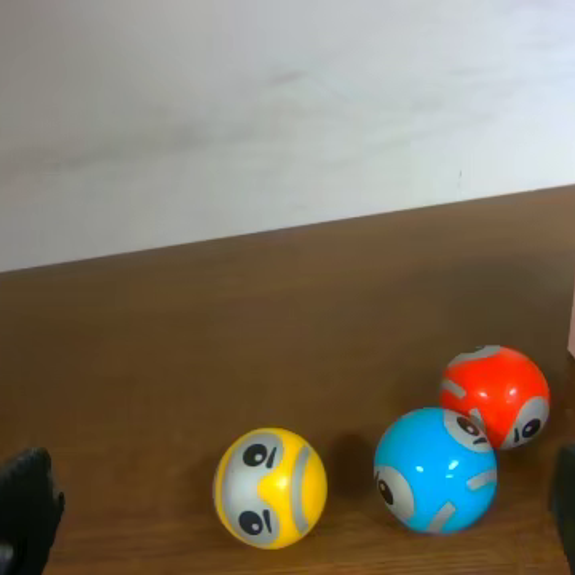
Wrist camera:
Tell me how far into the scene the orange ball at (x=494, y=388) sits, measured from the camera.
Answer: 0.272 metres
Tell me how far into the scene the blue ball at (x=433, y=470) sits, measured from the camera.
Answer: 0.233 metres
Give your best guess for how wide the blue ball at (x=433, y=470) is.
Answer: 0.056 metres
